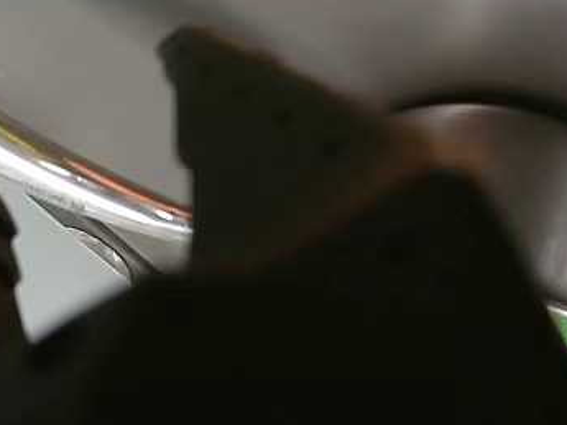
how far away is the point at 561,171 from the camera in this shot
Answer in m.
0.250 meters
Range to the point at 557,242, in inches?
9.1 inches
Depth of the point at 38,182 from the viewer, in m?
0.274 meters
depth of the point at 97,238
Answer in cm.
54.4 centimeters
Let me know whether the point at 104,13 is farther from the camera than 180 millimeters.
yes
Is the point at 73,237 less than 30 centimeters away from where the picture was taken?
no
